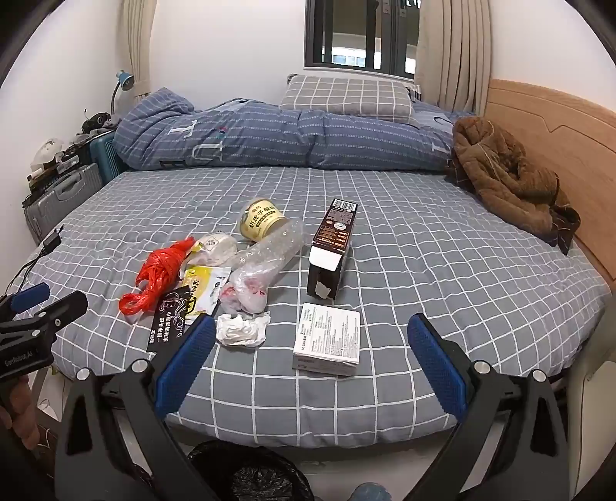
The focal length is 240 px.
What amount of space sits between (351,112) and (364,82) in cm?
27.7

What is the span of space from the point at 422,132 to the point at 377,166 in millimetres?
265

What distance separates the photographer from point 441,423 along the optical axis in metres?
0.212

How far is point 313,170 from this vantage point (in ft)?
2.872

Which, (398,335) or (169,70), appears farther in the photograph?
(169,70)

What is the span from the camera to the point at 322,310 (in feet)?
0.896

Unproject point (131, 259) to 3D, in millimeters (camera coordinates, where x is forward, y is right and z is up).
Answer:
(380, -371, -18)

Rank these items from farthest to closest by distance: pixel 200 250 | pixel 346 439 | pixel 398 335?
1. pixel 200 250
2. pixel 398 335
3. pixel 346 439

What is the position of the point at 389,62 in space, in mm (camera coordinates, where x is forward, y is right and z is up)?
(1034, 450, 1128)

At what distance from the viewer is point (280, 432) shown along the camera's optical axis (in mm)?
206

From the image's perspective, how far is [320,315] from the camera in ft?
0.873

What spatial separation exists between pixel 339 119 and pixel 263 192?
437mm

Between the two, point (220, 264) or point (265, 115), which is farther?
point (265, 115)

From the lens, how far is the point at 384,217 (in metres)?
0.560

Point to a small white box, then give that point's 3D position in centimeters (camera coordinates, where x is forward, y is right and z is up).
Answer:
(327, 339), at (24.1, 1.4, -9.4)

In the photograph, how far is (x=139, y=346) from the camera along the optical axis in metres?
0.243

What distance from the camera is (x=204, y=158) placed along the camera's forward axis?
85.8cm

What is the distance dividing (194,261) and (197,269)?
0.021 m
